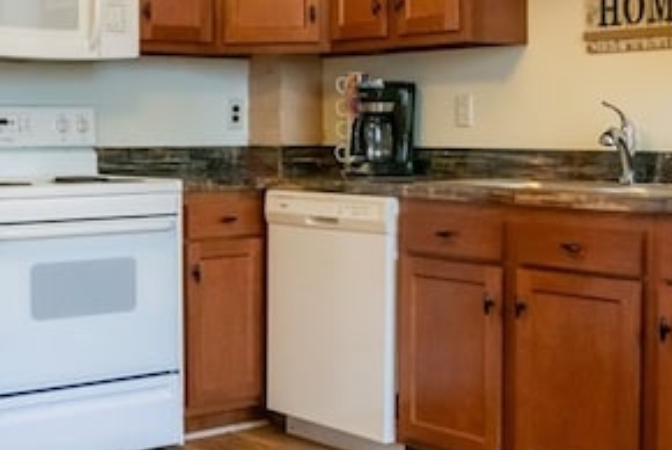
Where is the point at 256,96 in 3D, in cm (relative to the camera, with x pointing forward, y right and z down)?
(468, -32, -51)

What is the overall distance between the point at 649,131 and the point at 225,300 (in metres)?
1.48

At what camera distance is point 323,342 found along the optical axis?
3903mm

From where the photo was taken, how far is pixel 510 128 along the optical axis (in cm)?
407

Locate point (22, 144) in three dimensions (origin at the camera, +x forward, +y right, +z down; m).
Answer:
(4.06, -1.09, -0.28)

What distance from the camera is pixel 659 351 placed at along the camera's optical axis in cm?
302

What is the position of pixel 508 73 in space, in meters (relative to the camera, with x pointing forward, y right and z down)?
(4.06, 0.58, -0.51)

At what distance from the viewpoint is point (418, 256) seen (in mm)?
3614

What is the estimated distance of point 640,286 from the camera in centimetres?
305

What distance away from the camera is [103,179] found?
13.2ft

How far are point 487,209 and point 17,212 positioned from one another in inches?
54.5

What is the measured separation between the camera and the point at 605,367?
315 centimetres

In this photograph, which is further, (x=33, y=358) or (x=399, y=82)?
(x=399, y=82)

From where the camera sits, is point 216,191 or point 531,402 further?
point 216,191

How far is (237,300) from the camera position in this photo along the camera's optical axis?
13.5ft

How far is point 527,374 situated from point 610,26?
44.6 inches

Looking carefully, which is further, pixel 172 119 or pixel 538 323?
pixel 172 119

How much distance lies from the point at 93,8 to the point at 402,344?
4.89 ft

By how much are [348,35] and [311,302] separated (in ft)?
3.20

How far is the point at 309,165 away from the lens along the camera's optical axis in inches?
185

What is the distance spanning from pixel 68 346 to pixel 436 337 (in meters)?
1.13
